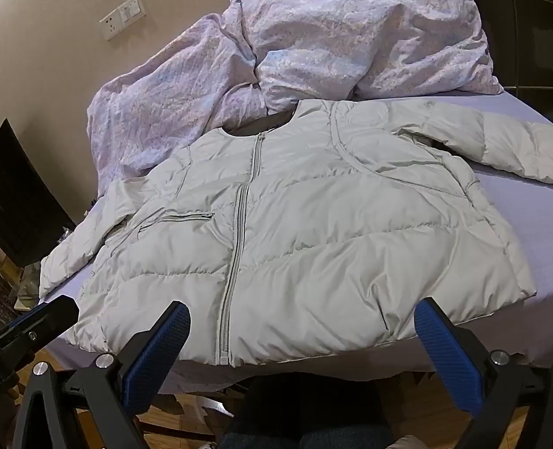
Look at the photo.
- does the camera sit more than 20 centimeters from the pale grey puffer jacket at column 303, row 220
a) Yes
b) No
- a
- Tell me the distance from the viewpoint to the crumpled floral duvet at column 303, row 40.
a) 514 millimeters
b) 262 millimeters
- a
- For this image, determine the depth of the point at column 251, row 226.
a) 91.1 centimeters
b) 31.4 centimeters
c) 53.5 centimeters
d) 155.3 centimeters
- b
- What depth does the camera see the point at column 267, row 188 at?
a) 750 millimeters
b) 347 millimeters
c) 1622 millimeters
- b
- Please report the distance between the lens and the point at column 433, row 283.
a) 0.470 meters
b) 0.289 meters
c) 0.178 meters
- c
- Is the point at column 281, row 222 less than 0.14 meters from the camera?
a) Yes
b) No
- b
